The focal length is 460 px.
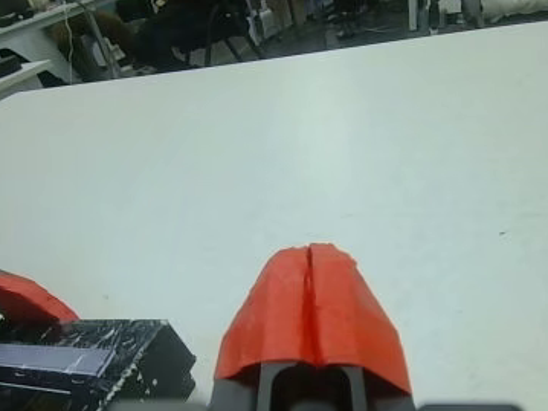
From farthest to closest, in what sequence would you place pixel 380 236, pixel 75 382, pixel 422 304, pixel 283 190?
pixel 283 190 → pixel 380 236 → pixel 422 304 → pixel 75 382

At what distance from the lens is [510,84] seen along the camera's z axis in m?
0.406

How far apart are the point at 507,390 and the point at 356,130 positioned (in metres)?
0.280

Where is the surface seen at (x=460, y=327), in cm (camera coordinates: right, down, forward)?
(7.7, 5.0, 17.8)

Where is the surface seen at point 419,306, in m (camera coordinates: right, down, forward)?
(0.065, 0.044, 0.196)

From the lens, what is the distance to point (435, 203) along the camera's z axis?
0.271 meters

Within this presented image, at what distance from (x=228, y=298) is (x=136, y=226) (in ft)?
0.436

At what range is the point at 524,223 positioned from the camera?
23.2 cm

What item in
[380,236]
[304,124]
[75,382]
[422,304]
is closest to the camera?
[75,382]

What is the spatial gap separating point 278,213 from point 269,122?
0.181 metres

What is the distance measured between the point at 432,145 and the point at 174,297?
21.4 centimetres

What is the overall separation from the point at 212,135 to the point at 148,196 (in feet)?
0.387

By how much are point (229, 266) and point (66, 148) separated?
374 millimetres

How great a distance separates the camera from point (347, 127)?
0.408m

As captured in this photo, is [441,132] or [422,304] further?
[441,132]

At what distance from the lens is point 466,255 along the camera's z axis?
0.220 metres

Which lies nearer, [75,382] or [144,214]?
[75,382]

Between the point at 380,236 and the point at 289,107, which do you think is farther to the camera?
the point at 289,107

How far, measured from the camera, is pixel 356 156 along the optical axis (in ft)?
1.169

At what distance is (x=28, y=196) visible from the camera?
44.8 centimetres

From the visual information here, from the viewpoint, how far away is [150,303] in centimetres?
25.1

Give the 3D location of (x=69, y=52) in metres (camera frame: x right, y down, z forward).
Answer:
(-1.189, -0.866, 2.983)

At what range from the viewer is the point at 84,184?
0.443 meters
